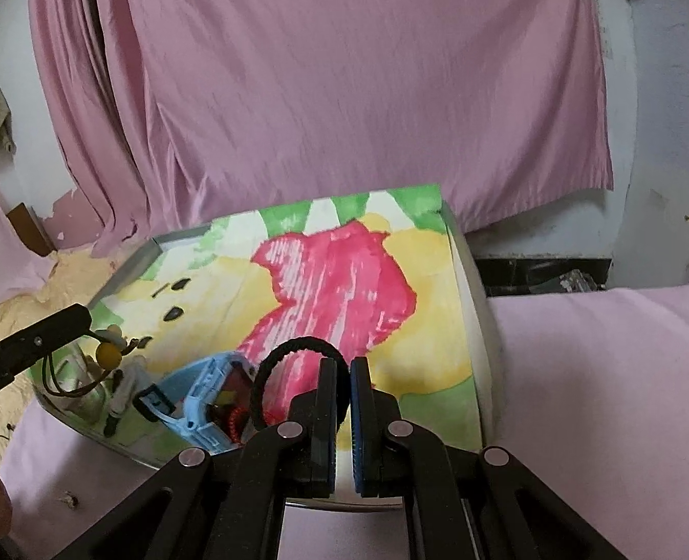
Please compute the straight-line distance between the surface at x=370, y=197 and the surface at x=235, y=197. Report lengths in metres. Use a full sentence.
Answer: The distance separating the surface at x=370, y=197 and the surface at x=235, y=197 is roughly 0.672m.
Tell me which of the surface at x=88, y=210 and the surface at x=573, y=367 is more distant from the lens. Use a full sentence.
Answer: From the camera's viewpoint, the farther of the surface at x=88, y=210 and the surface at x=573, y=367 is the surface at x=88, y=210.
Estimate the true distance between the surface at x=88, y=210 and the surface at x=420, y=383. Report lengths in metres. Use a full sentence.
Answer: The distance separating the surface at x=88, y=210 and the surface at x=420, y=383 is roughly 1.992m.
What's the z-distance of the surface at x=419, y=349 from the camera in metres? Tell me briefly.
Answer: The surface at x=419, y=349 lies at roughly 0.184m from the camera.
